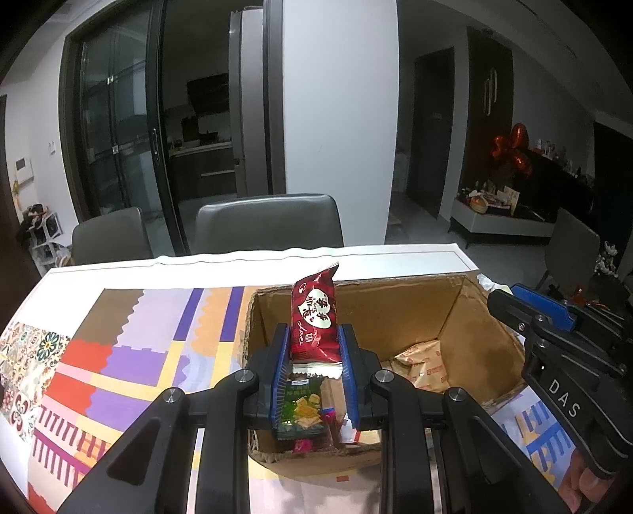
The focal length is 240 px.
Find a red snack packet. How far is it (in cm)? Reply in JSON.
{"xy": [313, 332], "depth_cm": 11.0}
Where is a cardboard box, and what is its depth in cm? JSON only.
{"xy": [392, 314], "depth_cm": 25.6}
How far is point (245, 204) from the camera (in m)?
0.58
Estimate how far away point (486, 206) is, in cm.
176.6
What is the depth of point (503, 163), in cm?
180.9
